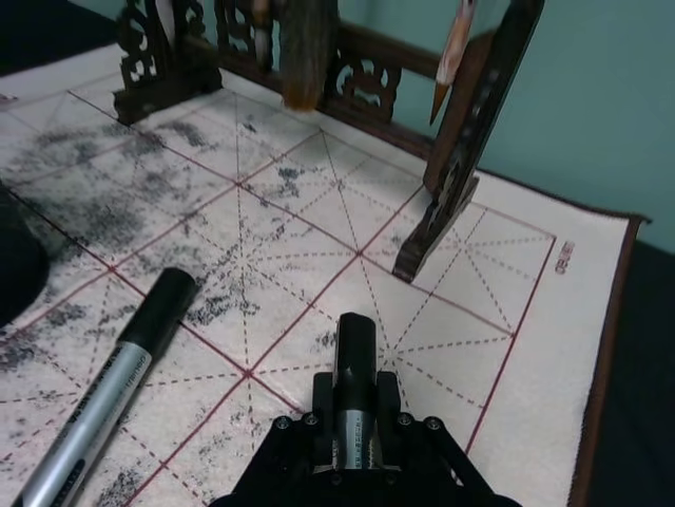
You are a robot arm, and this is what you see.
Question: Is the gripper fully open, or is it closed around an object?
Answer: The gripper is closed around a marker.

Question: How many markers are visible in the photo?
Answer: Two markers.

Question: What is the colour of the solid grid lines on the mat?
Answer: The solid grid lines on the mat are red.

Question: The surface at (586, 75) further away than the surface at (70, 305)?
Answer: Yes.

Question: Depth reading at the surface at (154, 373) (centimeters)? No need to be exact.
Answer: 19 cm.

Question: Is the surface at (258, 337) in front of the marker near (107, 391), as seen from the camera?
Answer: No.

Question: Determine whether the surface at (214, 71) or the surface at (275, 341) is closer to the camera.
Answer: The surface at (275, 341).

